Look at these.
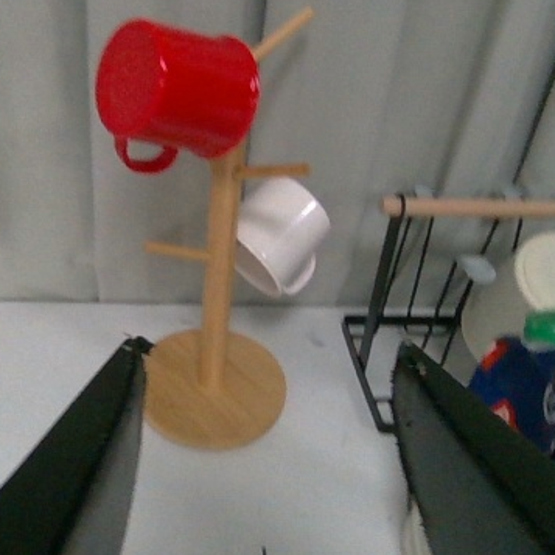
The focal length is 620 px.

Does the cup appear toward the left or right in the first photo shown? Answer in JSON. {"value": "left"}
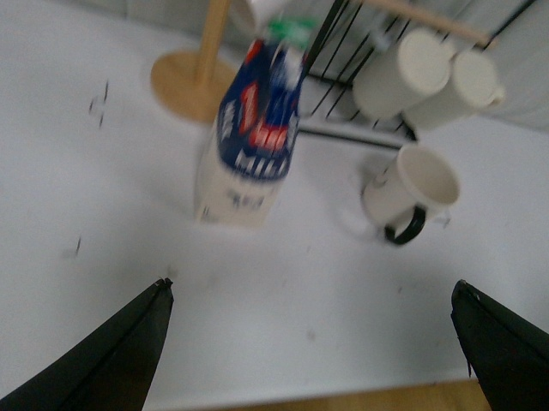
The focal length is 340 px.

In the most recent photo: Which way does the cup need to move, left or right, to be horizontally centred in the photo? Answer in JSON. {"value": "left"}
